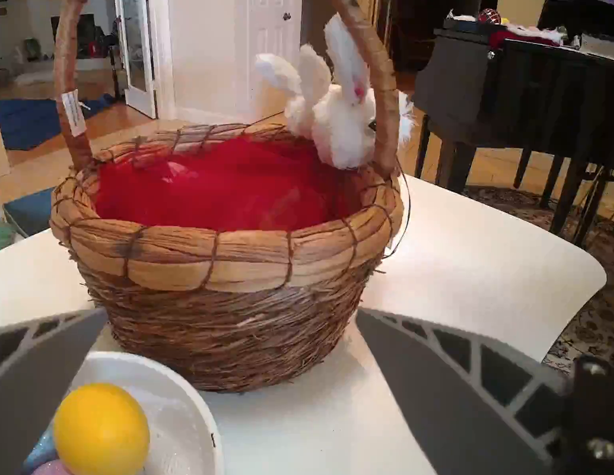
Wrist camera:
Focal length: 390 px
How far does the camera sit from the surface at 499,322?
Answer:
34.2cm.
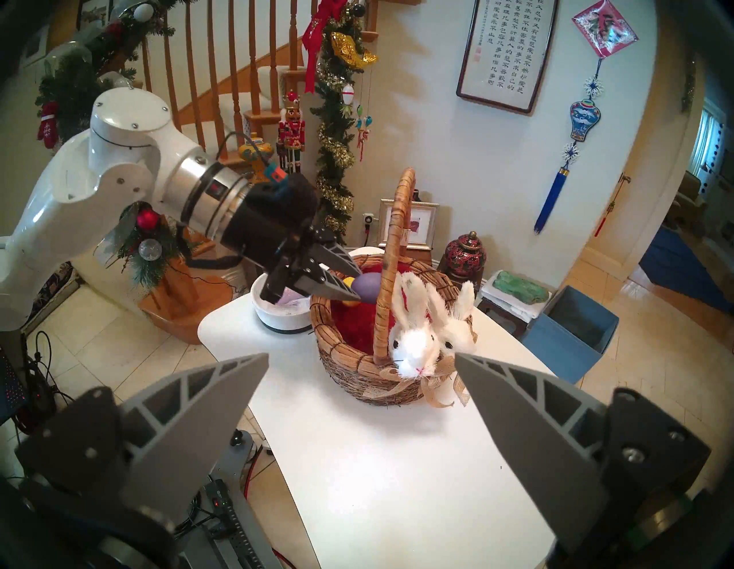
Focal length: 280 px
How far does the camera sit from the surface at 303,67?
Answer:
117.8cm.
